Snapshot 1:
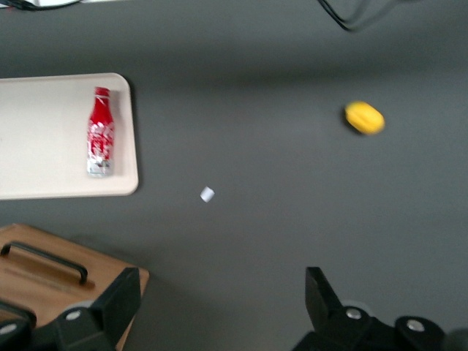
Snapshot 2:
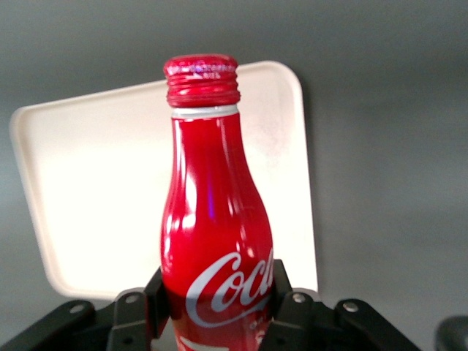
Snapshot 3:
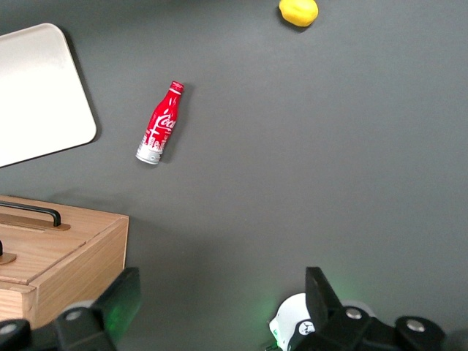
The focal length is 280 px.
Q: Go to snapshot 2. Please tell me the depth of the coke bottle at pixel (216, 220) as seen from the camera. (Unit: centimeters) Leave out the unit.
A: 10.5
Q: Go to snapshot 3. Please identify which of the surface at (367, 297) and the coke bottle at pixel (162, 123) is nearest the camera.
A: coke bottle at pixel (162, 123)
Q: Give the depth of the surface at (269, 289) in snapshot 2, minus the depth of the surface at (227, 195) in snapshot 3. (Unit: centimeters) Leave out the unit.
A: -55.9
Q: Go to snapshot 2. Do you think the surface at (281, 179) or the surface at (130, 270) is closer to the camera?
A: surface at (281, 179)
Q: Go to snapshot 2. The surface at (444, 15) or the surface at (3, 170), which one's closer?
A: surface at (444, 15)
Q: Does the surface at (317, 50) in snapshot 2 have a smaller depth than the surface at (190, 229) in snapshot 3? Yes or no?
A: yes
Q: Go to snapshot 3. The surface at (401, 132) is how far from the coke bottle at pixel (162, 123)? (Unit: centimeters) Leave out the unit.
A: 55.2
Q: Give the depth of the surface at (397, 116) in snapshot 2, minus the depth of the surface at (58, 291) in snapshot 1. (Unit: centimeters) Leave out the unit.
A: -22.1
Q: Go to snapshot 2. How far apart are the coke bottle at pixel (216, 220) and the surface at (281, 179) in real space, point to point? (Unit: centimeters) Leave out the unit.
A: 20.8
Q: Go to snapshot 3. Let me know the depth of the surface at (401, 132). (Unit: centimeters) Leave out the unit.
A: 65.5
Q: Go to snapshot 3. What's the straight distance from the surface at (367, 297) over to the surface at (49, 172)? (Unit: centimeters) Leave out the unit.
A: 85.6
